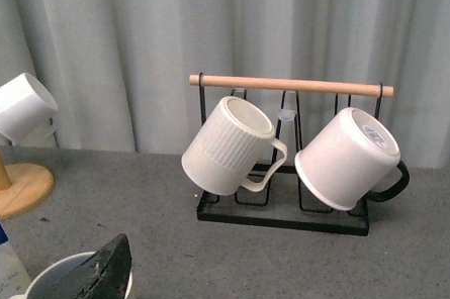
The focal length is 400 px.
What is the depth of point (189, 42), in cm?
58.5
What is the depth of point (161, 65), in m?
0.613
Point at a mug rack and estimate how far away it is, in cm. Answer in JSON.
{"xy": [285, 205], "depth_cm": 56.2}
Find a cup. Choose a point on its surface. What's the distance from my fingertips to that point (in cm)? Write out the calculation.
Where the fingertips would meet: at (287, 244), depth ≈ 10.0 cm
Cup: at (238, 131), depth ≈ 44.3 cm
Forward = object depth − fingertip depth = 44.3 − 10.0 = 34.3 cm
Right of the fingertips ≈ -2.7 cm
Down from the fingertips ≈ -4.7 cm
Straight-line distance = √(forward² + right² + down²) = √(34.3² + (-2.7)² + (-4.7)²) = 34.7 cm
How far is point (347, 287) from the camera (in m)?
0.443
